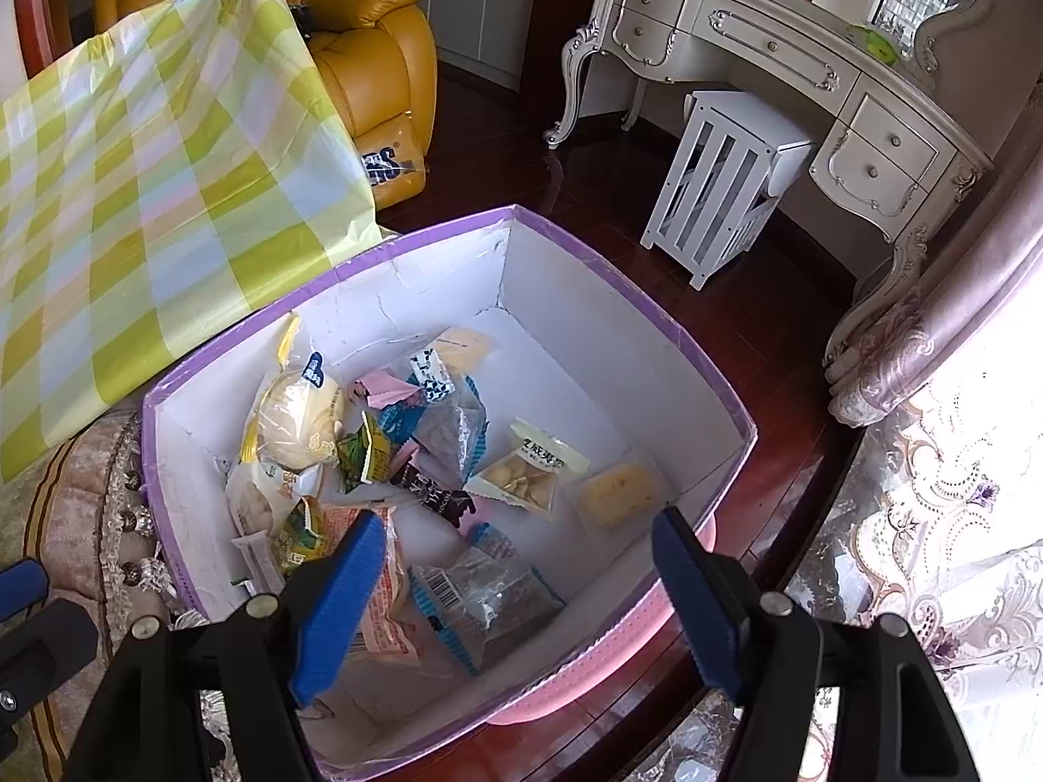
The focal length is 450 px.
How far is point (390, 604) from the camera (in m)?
0.23
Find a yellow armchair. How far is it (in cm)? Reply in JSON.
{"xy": [371, 46], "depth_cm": 74.9}
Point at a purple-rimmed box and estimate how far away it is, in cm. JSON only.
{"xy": [587, 359], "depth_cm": 34.8}
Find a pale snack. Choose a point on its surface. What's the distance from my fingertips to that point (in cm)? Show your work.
Where the fingertips would meet: pixel (523, 526), depth ~ 12.9 cm
Pale snack: pixel (523, 480), depth ~ 30.5 cm
Forward = object depth - fingertip depth = 30.5 - 12.9 = 17.6 cm
Right of the fingertips ~ 0.2 cm
Down from the fingertips ~ 1.7 cm
Distance = sqrt(forward**2 + right**2 + down**2) = sqrt(17.6**2 + 0.2**2 + 1.7**2) = 17.7 cm
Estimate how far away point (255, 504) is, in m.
0.25
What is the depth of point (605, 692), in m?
0.66
